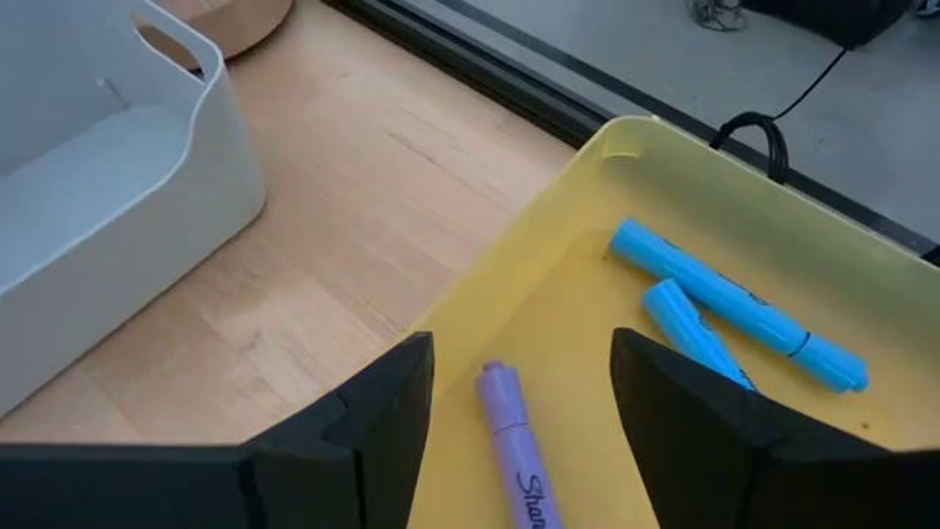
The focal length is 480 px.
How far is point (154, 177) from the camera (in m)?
0.255
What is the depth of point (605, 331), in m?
0.220
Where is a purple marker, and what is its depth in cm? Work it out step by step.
Pixel: (514, 443)
Opposite edges: (495, 453), (536, 442)
Apparent size = √((536 − 495)² + (453 − 442)²) = 42 px
Actual size ≈ 1.6 cm
Distance from the camera = focal length × actual size / apparent size = 480 × 1.6 / 42 = 18.3 cm
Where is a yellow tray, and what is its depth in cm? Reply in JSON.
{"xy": [588, 250], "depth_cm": 24.2}
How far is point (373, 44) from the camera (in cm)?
32.0
